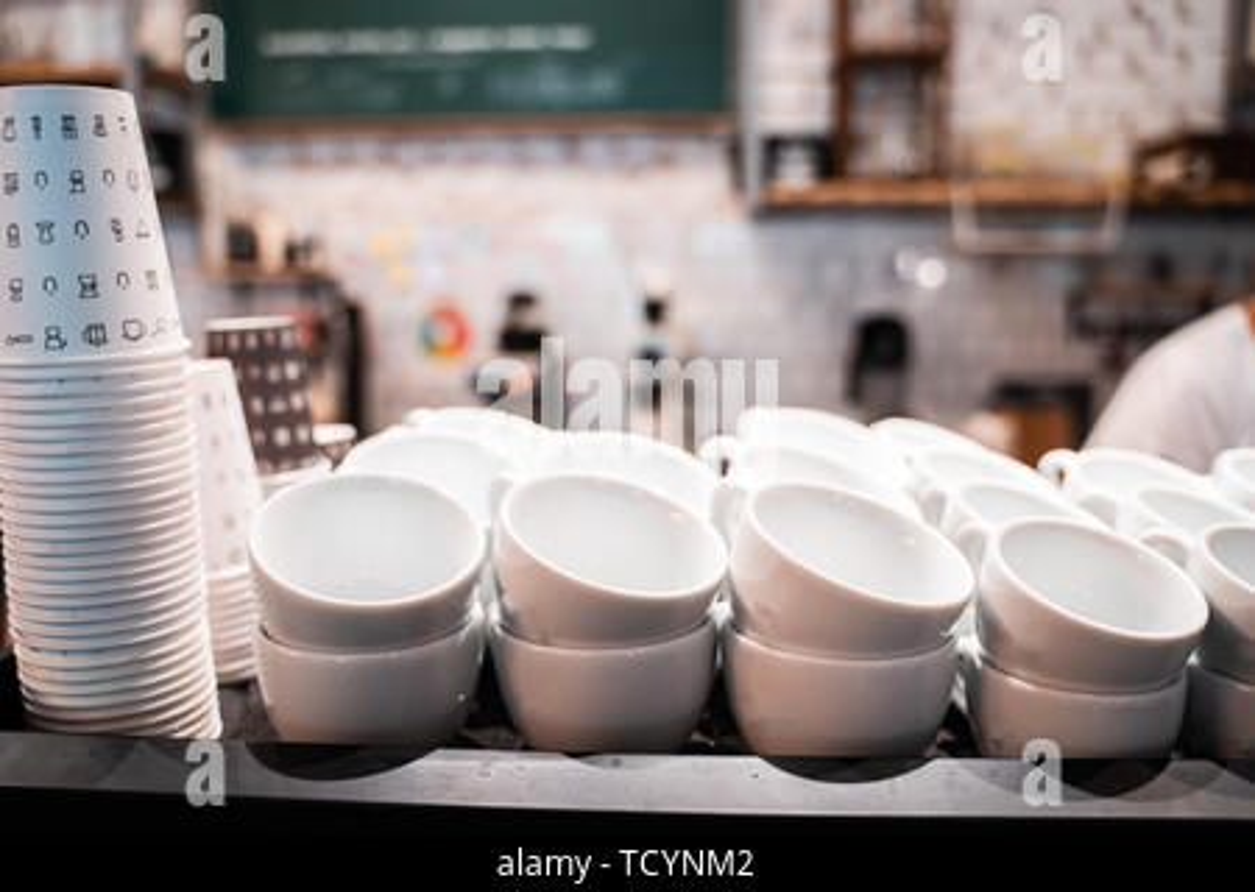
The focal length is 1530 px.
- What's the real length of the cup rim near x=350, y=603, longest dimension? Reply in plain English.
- It comes to about 9.3 cm.
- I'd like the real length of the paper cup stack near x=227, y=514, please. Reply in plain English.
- It measures roughly 15.4 cm.
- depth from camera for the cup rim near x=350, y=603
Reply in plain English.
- Looks like 59.1 cm.
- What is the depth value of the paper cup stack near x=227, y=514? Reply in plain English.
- It's about 73.4 cm away.
